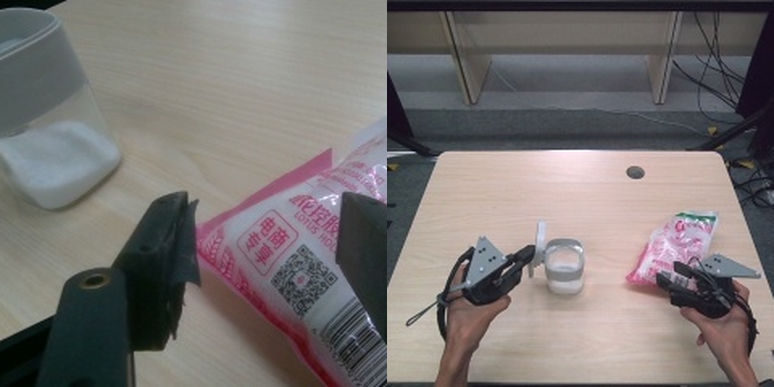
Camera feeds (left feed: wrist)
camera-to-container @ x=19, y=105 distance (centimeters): 20
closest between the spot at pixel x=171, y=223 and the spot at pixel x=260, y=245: spot at pixel x=171, y=223
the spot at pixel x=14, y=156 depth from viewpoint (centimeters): 22
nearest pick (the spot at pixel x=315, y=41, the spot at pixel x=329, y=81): spot at pixel x=329, y=81
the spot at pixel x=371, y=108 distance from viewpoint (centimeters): 26
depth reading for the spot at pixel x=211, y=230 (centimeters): 19
